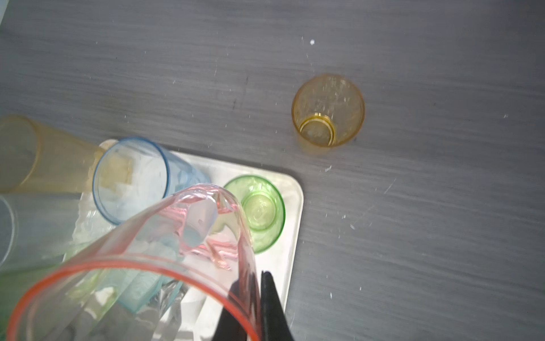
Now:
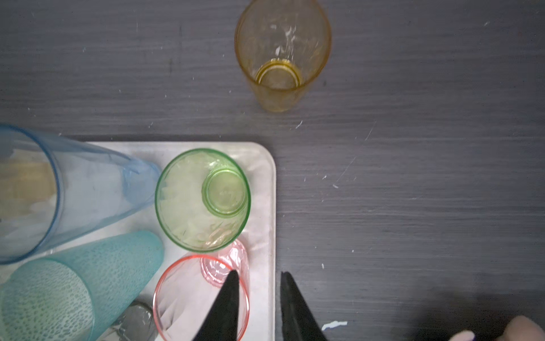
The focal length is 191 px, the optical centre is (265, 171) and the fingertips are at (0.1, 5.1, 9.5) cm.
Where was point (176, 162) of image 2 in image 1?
[235, 181]
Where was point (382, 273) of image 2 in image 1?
[385, 317]
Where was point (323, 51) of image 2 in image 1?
[358, 120]
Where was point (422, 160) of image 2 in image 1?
[435, 222]
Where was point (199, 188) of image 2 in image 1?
[238, 203]
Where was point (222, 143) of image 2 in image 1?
[263, 171]
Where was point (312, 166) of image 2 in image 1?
[335, 205]
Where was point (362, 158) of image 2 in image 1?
[379, 208]
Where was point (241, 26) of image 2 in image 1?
[299, 92]
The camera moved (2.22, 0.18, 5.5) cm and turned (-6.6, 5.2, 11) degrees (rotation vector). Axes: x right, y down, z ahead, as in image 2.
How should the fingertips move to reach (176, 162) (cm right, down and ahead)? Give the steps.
Match in image 1: (235, 181)
Lens distortion: small
With the camera's turn undone = (235, 181) rotated by (6.6, -5.2, -11) degrees = (217, 166)
Shift in x = 217 - 176 = 41 px
Pixels from centre = 217 - 265 = -48 px
Depth = (focal length * move right - pixels from centre * move ahead) / shift = (191 * 2.22 - (-48) * 5.5) / 41 = (424.02 - (-264)) / 41 = 688.02 / 41 = 16.8 cm
Right of the camera = (x - centre x) * depth / focal length = (176 - 265) * 16.8 / 191 = -7.8 cm
Down from the camera = (y - centre y) * depth / focal length = (162 - 171) * 16.8 / 191 = -0.8 cm
Offset = (right, down, depth) - fingertips = (-7.8, -0.8, 16.8) - (0.1, 5.1, 9.5) = (-7.9, -5.9, 7.3) cm
Would closing now pinch that exact spot? no
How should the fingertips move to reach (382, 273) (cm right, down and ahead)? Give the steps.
Match in image 1: (385, 317)
Lens distortion: small, but non-square pixels can throw off triangulation
Estimated depth ≈ 24.5 cm
Right of the camera ≈ 15.2 cm
Down from the camera ≈ 12.3 cm
Offset = (right, down, depth) - fingertips = (15.2, 12.3, 24.5) - (0.1, 5.1, 9.5) = (15.1, 7.2, 15.0) cm
Would closing now pinch that exact spot? no
